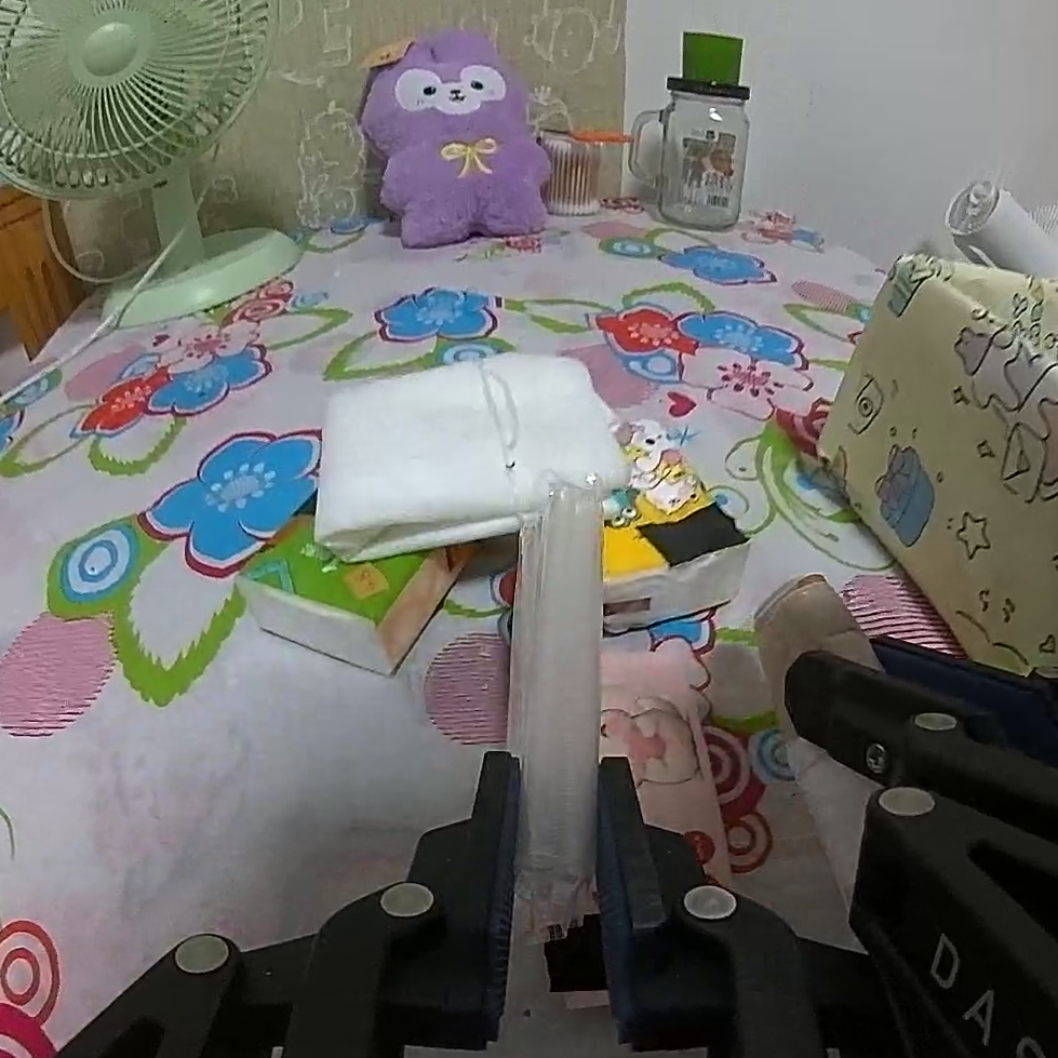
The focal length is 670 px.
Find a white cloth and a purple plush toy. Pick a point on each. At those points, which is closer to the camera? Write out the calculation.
White cloth: pixel (434, 457), depth ≈ 18.2 cm
Purple plush toy: pixel (446, 116), depth ≈ 42.0 cm
Compare the depths: 18.2 < 42.0
Closer: white cloth
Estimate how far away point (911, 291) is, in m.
0.175
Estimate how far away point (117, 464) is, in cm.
27.0
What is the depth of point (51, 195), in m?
0.282
